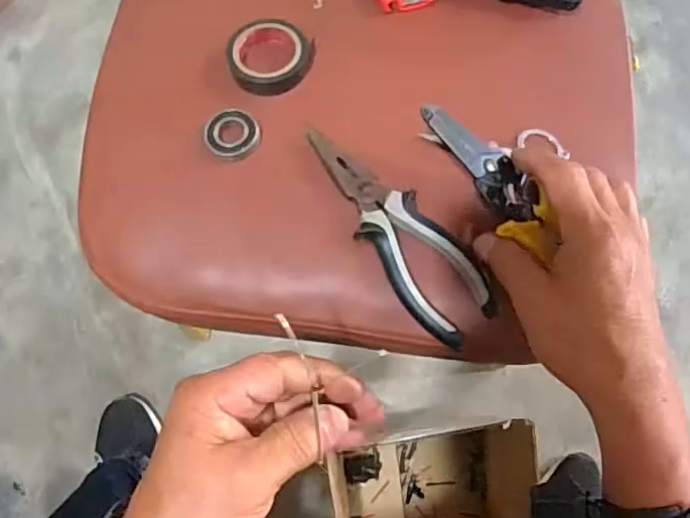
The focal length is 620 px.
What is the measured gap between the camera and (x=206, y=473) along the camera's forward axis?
0.264 metres

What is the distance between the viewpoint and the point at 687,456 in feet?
0.896

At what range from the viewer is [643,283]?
29.8 centimetres

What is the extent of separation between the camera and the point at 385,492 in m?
0.762

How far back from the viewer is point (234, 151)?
1.264ft

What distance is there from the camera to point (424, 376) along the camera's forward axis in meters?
0.812

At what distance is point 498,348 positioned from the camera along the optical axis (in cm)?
35.1

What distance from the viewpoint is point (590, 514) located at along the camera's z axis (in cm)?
29.9

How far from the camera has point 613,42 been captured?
0.418m
